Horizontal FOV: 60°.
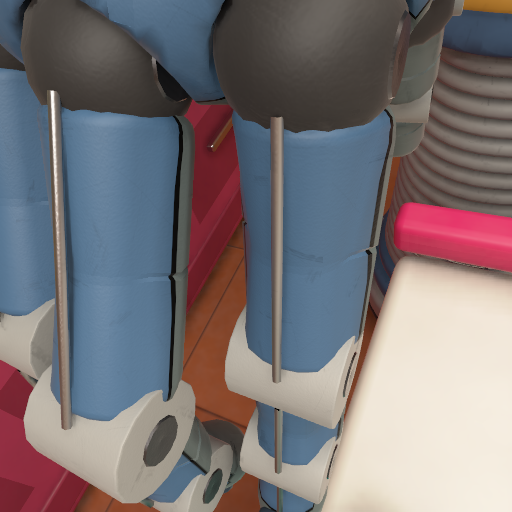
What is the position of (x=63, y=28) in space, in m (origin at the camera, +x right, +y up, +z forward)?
(-0.029, 0.034, 0.067)

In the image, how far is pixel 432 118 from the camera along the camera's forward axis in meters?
0.850

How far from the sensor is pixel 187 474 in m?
0.123

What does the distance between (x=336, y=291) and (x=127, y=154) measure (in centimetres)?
4.6

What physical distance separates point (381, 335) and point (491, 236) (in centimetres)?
11.7

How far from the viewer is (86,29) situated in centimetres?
6.7

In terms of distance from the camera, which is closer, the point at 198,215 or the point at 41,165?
the point at 41,165

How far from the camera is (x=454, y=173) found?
0.860 m

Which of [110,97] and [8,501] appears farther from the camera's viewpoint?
[8,501]

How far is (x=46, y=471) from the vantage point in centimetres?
112.2

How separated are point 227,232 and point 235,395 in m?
0.603

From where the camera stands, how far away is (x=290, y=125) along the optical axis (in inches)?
2.55

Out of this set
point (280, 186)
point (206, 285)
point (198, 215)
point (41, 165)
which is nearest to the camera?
point (280, 186)

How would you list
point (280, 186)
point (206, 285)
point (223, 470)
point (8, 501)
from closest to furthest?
point (280, 186)
point (223, 470)
point (8, 501)
point (206, 285)

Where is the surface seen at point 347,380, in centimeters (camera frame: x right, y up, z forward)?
(2.1, -2.9, 10.3)

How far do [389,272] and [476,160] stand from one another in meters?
0.458

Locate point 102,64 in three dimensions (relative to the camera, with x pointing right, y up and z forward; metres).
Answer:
(-0.024, 0.029, 0.068)

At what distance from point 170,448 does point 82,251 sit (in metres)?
0.052

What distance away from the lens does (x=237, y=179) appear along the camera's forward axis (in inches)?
66.00

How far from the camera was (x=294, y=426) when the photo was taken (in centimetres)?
11.4

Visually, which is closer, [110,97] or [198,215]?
[110,97]

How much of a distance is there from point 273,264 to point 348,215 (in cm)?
1.6

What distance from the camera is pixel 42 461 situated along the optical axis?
43.42 inches
